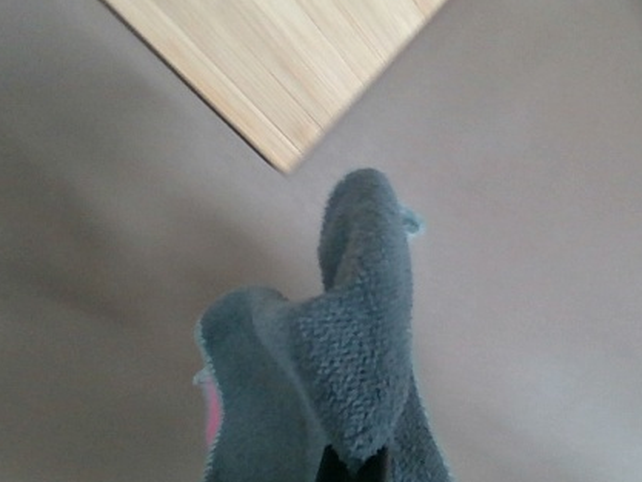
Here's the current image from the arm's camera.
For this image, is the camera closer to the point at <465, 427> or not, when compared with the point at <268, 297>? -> no
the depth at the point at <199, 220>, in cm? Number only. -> 43.0
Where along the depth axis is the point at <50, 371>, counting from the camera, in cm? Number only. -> 42.0
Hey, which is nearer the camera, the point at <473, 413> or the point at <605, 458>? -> point at <473, 413>
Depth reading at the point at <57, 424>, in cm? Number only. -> 43.0
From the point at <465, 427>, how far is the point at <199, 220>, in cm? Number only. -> 34.6
